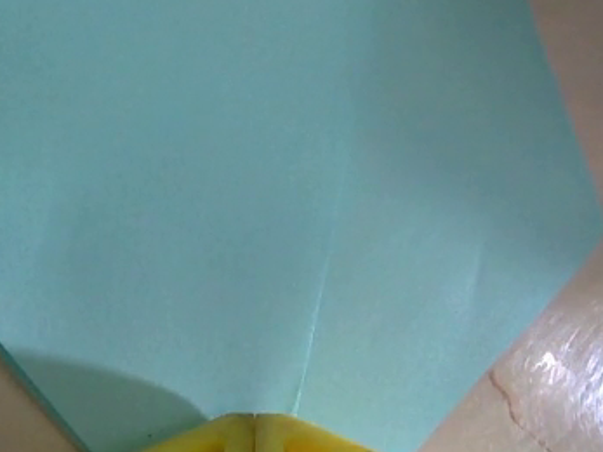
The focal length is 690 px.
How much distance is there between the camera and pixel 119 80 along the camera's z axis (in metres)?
0.077

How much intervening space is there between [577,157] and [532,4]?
31 millimetres

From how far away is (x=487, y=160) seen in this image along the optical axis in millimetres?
117

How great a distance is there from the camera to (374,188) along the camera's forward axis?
0.103 m

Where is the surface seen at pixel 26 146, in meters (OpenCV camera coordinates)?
(-0.030, -0.009, 0.072)

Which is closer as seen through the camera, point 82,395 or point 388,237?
point 82,395

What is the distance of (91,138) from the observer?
0.076 metres

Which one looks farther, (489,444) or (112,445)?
(489,444)

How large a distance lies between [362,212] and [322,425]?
0.105ft

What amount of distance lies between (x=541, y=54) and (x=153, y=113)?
0.074m

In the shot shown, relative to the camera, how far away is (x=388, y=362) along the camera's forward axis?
0.360ft

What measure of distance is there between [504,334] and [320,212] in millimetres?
49

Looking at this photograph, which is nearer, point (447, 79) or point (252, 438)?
point (252, 438)

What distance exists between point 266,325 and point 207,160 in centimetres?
2.5

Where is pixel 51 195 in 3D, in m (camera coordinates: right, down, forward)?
(-0.028, -0.003, 0.074)

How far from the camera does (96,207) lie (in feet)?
0.255

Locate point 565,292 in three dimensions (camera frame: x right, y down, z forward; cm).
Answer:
(5.0, 1.3, 13.6)

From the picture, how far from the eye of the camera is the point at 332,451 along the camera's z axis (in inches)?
3.18

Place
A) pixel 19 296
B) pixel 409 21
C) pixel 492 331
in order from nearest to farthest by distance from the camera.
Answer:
pixel 19 296
pixel 409 21
pixel 492 331

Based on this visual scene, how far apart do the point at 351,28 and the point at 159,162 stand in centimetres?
3.5

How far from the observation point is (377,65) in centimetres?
10.0

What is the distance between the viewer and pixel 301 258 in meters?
0.097

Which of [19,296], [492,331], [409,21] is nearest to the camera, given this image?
[19,296]
